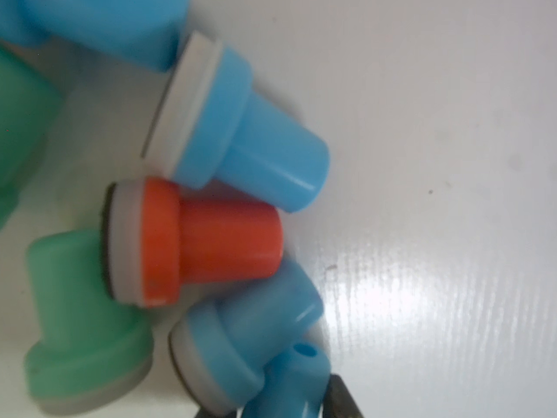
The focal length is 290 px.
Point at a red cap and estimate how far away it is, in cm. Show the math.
Pixel: (199, 241)
Edge pixels: (103, 242), (283, 242)
Apparent size = 283 - 103 = 180 px
Physical size ≈ 3.6 cm
Depth = focal length · physical size / apparent size = 290 · 3.6 / 180 = 5.8 cm
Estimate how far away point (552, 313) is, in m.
0.103
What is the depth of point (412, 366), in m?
0.104
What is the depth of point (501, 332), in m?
0.103
